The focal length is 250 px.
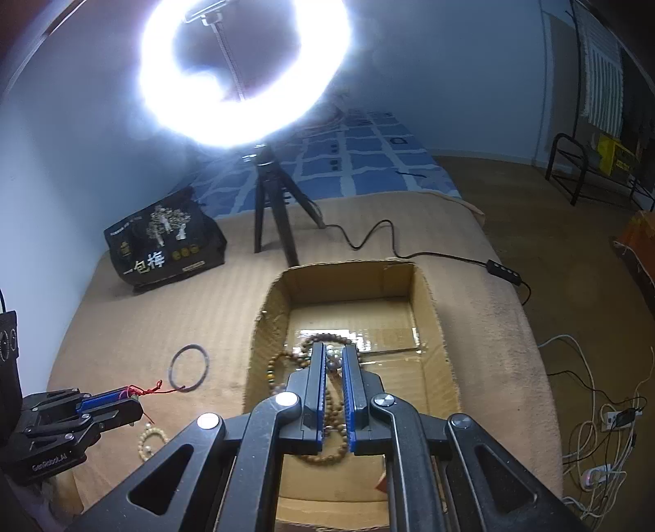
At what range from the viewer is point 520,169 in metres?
1.243

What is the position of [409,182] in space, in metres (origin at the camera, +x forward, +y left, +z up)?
(0.548, -0.191, 0.245)

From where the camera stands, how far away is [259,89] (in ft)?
0.688

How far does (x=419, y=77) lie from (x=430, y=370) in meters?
1.584

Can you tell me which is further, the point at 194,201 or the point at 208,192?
the point at 208,192

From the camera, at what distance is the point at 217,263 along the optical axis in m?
0.426

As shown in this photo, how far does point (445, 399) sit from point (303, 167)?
71.4cm

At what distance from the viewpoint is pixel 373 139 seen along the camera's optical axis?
0.820m

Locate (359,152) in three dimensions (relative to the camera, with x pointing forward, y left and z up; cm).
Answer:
(73.1, -9.5, 42.6)

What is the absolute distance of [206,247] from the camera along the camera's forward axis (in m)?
0.395

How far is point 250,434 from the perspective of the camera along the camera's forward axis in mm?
61

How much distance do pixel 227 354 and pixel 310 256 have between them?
0.658 ft

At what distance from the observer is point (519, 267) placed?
2.421 feet

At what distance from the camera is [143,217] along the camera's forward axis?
34.6 cm

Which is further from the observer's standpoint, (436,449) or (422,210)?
(422,210)

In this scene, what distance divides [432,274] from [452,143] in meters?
1.509

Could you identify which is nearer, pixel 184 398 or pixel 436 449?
pixel 436 449
